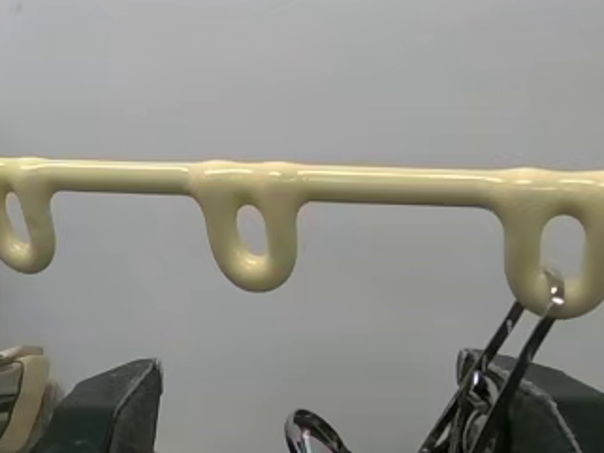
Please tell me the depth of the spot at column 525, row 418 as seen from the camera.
Somewhere near 85 mm.
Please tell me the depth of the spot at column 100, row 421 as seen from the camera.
Somewhere near 76 mm.
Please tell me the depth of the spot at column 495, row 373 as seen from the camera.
Somewhere near 90 mm.
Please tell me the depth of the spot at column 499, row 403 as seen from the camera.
Somewhere near 85 mm.
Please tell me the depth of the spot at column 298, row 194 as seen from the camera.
Somewhere near 104 mm.
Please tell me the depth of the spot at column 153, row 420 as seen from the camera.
Somewhere near 91 mm.
